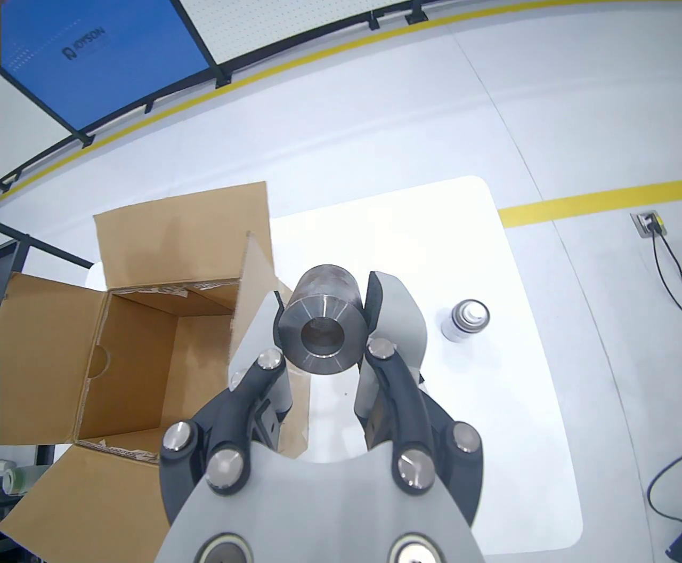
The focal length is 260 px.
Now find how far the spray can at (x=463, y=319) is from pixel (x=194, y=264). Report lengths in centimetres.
37 centimetres
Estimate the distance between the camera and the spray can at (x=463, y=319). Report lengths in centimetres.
32 centimetres
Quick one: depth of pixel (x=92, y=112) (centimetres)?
203 centimetres
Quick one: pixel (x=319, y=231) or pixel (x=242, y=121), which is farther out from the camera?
pixel (x=242, y=121)
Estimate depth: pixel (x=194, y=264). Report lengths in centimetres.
36 centimetres
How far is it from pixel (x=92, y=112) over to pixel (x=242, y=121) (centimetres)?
155 centimetres
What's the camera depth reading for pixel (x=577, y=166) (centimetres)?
105 centimetres
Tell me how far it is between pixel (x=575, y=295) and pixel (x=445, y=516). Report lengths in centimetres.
118 centimetres
